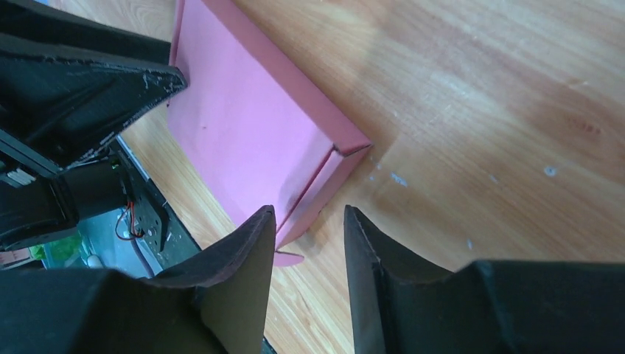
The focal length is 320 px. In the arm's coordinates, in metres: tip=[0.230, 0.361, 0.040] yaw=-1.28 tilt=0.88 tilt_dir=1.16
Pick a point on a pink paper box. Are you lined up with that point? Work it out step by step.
Pink paper box: pixel (274, 147)
Spot straight below the gripper: (300, 211)
Gap right in the image ≈ -0.014 m
Gap up in the image ≈ 0.029 m
Image right, in the arm's axes = (cos(yaw), sin(yaw)) = (cos(-1.28), sin(-1.28)) = (0.287, -0.958)
Image up, in the arm's axes = (-sin(yaw), cos(yaw)) = (0.958, 0.287)
Move = gap right · image right + gap up · image up = -0.014 · (0.287, -0.958) + 0.029 · (0.958, 0.287) = (0.024, 0.022) m
Goal = tip + move = (0.230, 0.361) + (0.024, 0.022) = (0.254, 0.383) m
Length of the move = √(0.024² + 0.022²) = 0.033 m
Lined up (within 0.02 m)? 0.033 ≥ 0.02, so no
